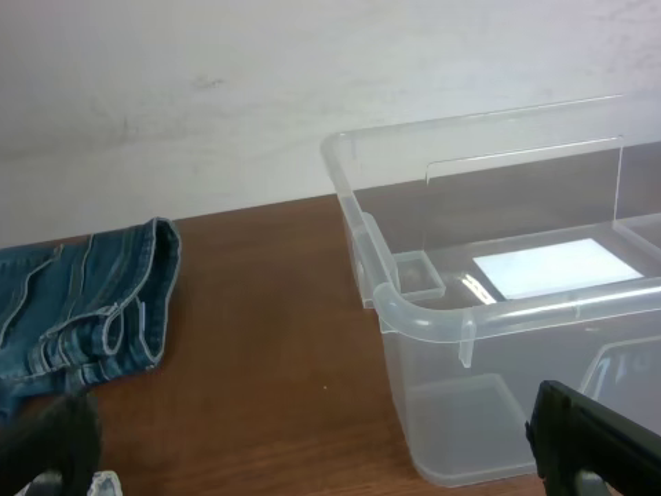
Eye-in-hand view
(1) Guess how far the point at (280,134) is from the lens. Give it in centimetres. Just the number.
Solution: 59.0
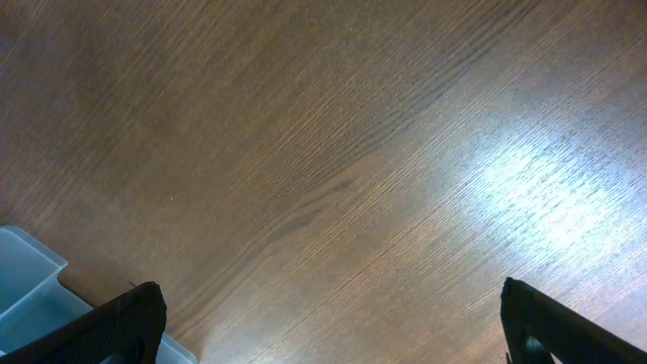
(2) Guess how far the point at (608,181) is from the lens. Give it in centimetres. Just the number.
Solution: 29.9
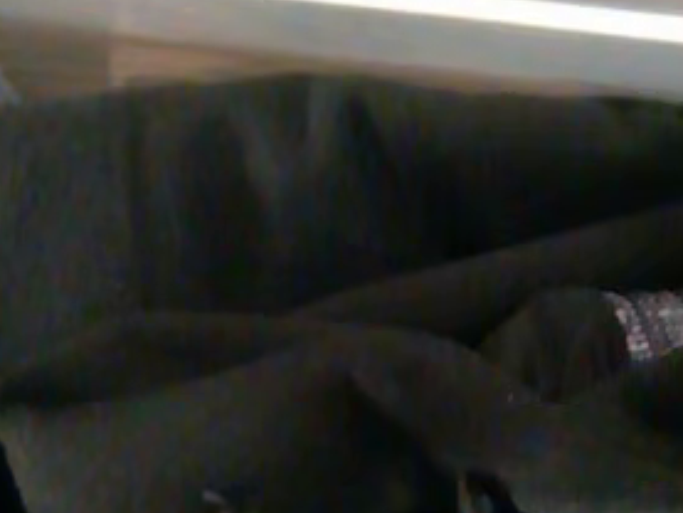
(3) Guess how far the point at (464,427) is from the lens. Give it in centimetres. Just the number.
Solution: 9.3
